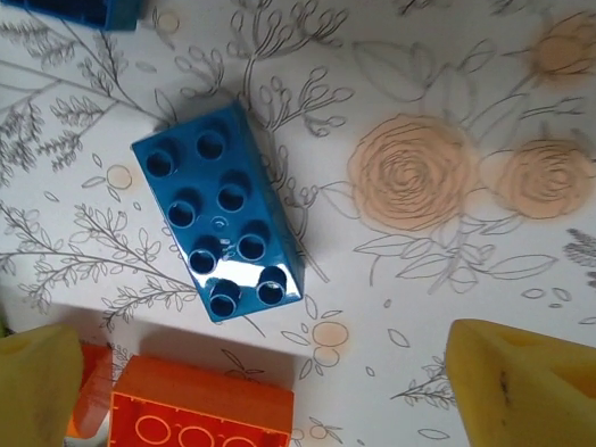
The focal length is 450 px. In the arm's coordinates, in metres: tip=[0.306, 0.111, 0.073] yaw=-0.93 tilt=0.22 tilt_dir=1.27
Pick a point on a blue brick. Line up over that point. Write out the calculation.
Blue brick: at (221, 207)
Where the gripper would land: (279, 256)
Gap right in the image ≈ -0.017 m
Gap up in the image ≈ 0.016 m
Image right, in the arm's axes = (cos(yaw), sin(yaw)) = (cos(-0.93), sin(-0.93)) = (0.598, -0.802)
Image up, in the arm's axes = (-sin(yaw), cos(yaw)) = (0.802, 0.598)
Move = gap right * image right + gap up * image up = -0.017 * (0.598, -0.802) + 0.016 * (0.802, 0.598) = (0.003, 0.023) m
Goal = tip + move = (0.306, 0.111) + (0.003, 0.023) = (0.309, 0.134) m
Distance to move = sqrt(0.003^2 + 0.023^2) = 0.023 m
Lined up before moving (within 0.02 m)? 0.023 >= 0.02, so no
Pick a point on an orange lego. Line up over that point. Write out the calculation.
Orange lego: at (167, 404)
Where the gripper would land: (279, 256)
Gap right in the image ≈ -0.038 m
Gap up in the image ≈ -0.056 m
Image right, in the arm's axes = (cos(yaw), sin(yaw)) = (cos(-0.93), sin(-0.93)) = (0.598, -0.802)
Image up, in the arm's axes = (-sin(yaw), cos(yaw)) = (0.802, 0.598)
Move = gap right * image right + gap up * image up = -0.038 * (0.598, -0.802) + (-0.056) * (0.802, 0.598) = (-0.068, -0.003) m
Goal = tip + move = (0.306, 0.111) + (-0.068, -0.003) = (0.238, 0.108) m
Distance to move = sqrt((-0.068)^2 + (-0.003)^2) = 0.068 m
Lined up before moving (within 0.02 m)? 0.068 >= 0.02, so no
